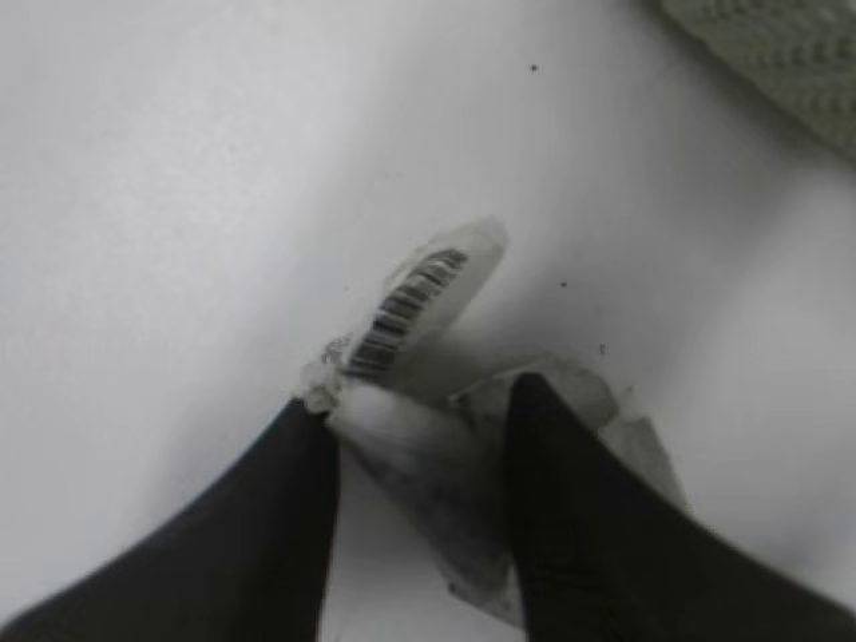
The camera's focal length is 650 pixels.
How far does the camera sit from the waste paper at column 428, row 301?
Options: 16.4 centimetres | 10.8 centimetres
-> 10.8 centimetres
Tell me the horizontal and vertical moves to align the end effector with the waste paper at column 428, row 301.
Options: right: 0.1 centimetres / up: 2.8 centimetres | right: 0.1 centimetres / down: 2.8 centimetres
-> right: 0.1 centimetres / up: 2.8 centimetres
